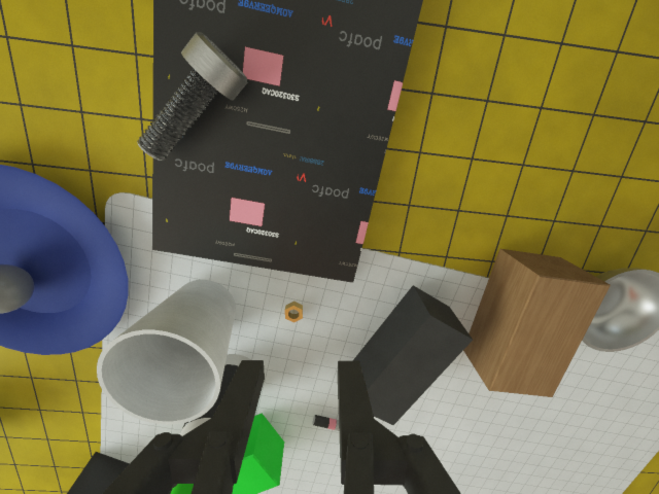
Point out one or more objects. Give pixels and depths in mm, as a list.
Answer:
- cup [168,363]: 265 mm
- bolt [193,96]: 203 mm
- book [281,131]: 237 mm
- nut [293,316]: 303 mm
- battery [325,422]: 346 mm
- block [410,353]: 265 mm

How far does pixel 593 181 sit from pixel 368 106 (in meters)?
0.203

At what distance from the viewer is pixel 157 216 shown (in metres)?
0.257

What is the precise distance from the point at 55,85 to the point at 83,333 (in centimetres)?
20.6

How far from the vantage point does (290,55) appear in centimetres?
22.0

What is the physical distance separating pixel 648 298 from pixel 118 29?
0.484 meters

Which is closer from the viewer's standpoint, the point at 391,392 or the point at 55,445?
the point at 391,392

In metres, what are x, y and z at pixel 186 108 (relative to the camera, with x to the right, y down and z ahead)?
(-0.091, -0.088, 0.206)

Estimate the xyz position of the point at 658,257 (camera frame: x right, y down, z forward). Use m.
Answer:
(0.304, 0.010, 0.299)

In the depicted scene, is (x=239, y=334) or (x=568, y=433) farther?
(x=568, y=433)

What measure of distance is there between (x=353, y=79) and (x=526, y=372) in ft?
0.879

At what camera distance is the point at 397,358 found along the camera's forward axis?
26.6 cm

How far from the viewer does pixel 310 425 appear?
0.358 m

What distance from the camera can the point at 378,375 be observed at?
10.77 inches

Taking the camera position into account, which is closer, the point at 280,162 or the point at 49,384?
the point at 280,162

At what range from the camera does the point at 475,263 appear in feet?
0.973

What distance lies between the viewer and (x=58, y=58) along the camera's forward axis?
0.230 metres

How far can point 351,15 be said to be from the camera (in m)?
0.213
